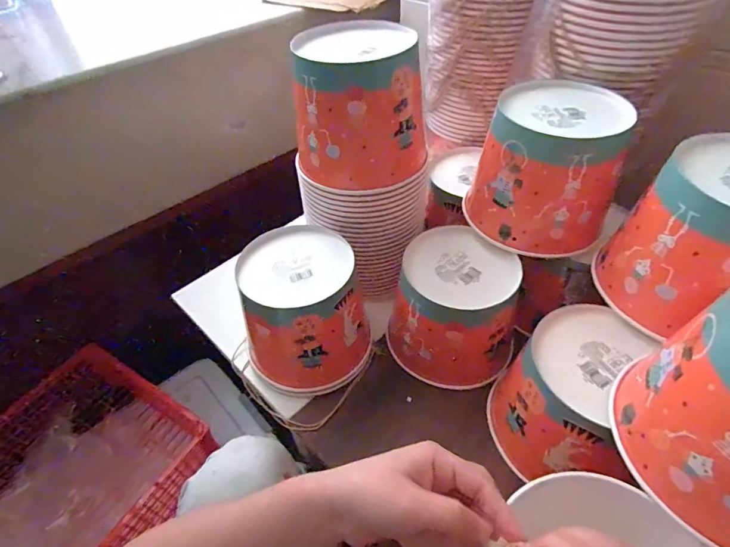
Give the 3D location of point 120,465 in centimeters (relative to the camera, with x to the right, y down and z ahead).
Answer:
(-50.4, 39.5, 85.1)

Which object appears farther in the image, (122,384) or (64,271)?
(122,384)

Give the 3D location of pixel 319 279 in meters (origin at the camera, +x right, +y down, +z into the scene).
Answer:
(-0.049, 0.007, 0.452)

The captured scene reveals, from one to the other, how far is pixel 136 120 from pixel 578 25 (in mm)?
703

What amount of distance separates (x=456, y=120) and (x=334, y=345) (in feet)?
1.321

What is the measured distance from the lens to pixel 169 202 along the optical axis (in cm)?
87.5

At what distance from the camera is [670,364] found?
0.282m

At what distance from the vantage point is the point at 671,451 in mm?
274

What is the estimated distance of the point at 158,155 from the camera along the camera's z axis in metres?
0.808

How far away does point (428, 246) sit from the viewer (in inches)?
19.30

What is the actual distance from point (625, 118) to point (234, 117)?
29.56 inches

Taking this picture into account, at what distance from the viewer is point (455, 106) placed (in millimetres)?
623

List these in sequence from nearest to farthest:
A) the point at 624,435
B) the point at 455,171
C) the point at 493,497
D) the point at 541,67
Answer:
the point at 493,497
the point at 624,435
the point at 541,67
the point at 455,171

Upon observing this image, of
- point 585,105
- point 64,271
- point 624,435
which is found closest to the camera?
point 624,435

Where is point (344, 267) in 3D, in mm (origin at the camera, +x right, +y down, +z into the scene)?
(-23, -6, 456)

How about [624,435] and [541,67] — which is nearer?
[624,435]

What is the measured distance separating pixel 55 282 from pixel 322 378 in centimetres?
57.7

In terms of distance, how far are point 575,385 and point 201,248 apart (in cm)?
86.1

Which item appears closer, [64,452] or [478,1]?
[478,1]

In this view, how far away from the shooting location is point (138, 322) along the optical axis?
3.088ft

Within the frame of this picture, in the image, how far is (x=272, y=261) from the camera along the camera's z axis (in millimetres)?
471

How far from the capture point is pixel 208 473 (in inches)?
15.19

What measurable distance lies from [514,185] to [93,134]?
0.660 m
